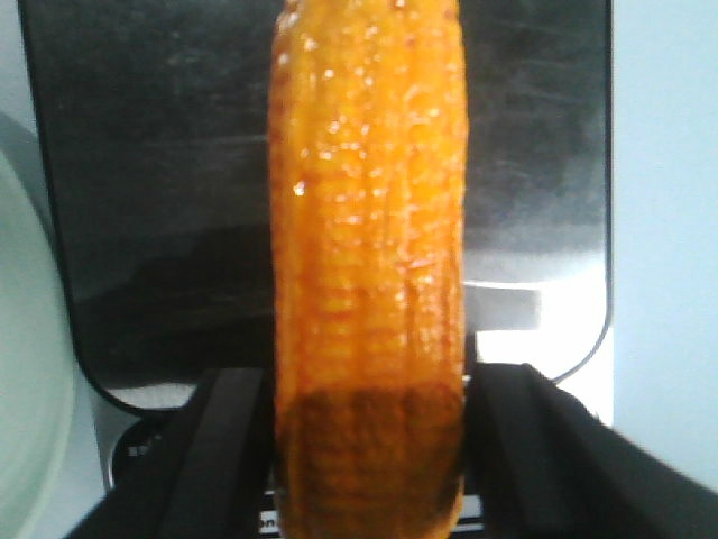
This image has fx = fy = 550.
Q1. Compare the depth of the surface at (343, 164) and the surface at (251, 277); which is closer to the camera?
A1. the surface at (343, 164)

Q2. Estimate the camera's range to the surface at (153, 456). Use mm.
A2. roughly 86 mm

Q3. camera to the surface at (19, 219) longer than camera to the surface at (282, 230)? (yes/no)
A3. yes

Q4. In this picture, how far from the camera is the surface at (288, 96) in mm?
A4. roughly 101 mm

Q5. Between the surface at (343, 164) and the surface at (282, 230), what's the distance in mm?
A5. roughly 18 mm

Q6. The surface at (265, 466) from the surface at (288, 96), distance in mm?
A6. roughly 70 mm

